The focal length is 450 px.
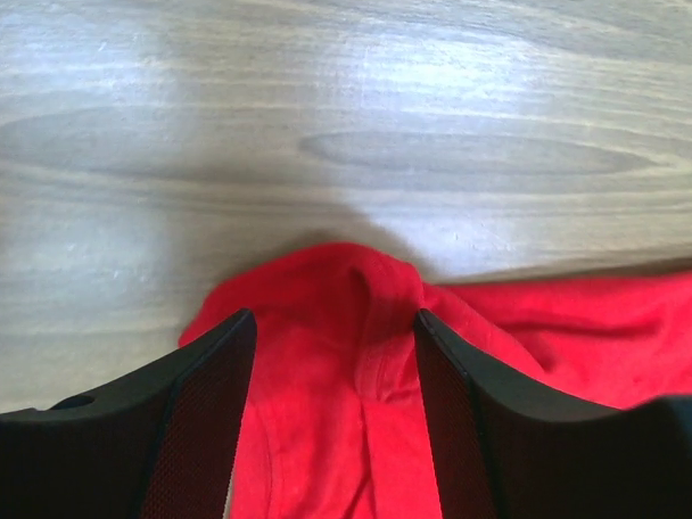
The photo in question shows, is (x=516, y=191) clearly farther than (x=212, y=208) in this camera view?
Yes

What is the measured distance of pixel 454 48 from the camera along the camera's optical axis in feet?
0.505

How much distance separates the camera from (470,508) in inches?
3.20

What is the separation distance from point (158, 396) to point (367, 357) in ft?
0.356

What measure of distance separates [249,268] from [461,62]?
0.348 ft

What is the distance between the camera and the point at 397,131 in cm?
16.0

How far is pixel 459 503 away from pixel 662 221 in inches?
7.34

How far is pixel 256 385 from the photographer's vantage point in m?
0.180

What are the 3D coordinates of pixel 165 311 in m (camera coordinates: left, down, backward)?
(0.067, 0.019, -0.164)

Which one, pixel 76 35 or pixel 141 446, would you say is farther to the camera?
pixel 76 35

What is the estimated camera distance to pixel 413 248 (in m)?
0.180

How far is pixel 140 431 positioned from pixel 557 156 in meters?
0.176

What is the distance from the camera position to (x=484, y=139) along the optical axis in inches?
6.67

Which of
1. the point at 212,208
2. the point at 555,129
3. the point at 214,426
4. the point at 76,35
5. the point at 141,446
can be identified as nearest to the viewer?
the point at 141,446

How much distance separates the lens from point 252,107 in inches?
5.73

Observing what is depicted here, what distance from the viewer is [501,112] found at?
0.548 ft

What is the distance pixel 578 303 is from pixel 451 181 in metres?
0.084

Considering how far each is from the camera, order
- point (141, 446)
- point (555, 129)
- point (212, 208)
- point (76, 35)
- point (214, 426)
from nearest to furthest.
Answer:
1. point (141, 446)
2. point (214, 426)
3. point (76, 35)
4. point (212, 208)
5. point (555, 129)

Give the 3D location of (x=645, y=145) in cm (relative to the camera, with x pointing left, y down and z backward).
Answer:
(-12.9, -4.9, -18.9)

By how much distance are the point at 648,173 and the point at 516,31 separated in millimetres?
94

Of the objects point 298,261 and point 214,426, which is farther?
point 298,261

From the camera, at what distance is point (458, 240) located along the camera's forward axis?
0.184 meters

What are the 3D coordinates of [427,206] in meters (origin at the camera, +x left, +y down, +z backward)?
(-0.032, -0.021, -0.174)
